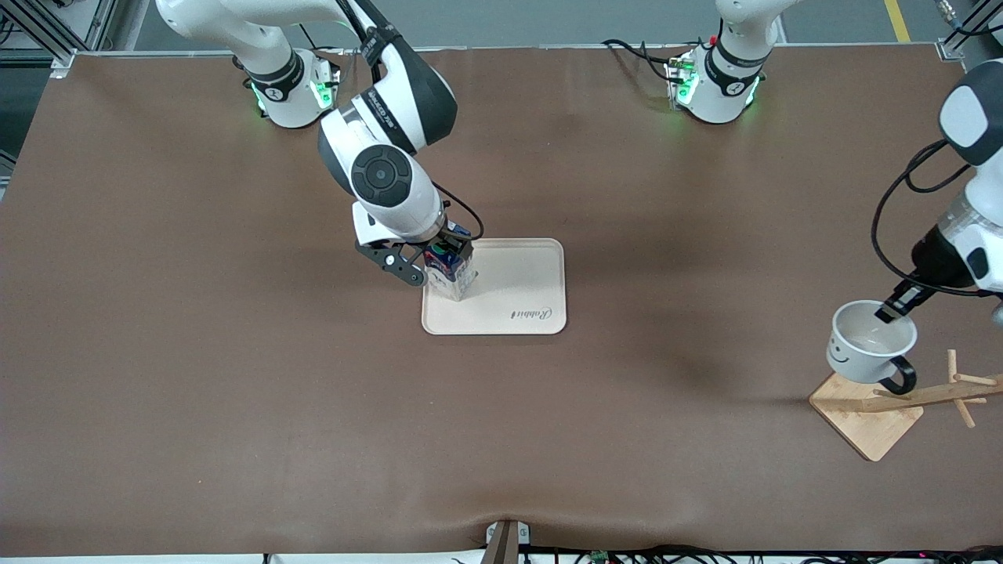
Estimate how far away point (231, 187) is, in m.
1.227
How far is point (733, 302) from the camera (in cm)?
110.4
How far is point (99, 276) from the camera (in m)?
1.153
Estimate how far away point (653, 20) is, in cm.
242.0
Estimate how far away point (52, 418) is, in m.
1.048
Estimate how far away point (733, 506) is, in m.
0.964
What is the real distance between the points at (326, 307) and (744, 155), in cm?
103.0
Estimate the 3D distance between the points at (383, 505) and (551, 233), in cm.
65.8
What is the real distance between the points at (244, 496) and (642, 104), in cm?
124.4
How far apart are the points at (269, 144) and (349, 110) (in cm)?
77.5
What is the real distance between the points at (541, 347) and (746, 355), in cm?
42.3
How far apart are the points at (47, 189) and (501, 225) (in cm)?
109.0
